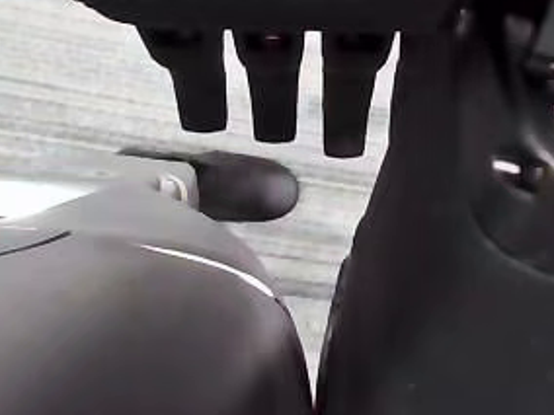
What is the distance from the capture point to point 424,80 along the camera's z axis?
74 mm

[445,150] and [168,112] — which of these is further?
[168,112]

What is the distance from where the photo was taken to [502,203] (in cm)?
6.1

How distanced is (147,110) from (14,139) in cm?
13.0

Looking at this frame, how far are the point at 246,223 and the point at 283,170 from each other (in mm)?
69

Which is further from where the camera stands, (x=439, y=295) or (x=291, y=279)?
(x=291, y=279)

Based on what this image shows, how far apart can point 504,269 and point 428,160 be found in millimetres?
17

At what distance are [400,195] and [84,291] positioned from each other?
57 millimetres

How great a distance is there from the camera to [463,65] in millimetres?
66

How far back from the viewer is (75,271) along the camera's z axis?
11.0 centimetres

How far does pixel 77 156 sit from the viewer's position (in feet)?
2.032

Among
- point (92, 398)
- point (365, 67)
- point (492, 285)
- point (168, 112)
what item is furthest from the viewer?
point (168, 112)

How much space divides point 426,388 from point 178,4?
0.062m

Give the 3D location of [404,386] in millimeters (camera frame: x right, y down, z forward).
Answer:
(19, 26, 88)

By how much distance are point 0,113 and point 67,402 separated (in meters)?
0.594

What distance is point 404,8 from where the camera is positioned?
0.065 metres

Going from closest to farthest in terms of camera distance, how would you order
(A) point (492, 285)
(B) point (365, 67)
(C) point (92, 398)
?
(A) point (492, 285), (C) point (92, 398), (B) point (365, 67)

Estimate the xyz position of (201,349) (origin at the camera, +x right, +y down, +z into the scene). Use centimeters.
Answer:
(-1.2, 2.3, 10.2)

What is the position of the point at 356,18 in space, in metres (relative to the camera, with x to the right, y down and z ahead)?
(0.010, -0.023, 0.069)

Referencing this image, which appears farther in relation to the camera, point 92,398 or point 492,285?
point 92,398

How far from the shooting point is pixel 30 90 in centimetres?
61.2

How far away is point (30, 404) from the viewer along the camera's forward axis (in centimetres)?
8.2

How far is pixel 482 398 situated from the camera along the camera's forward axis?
79 mm
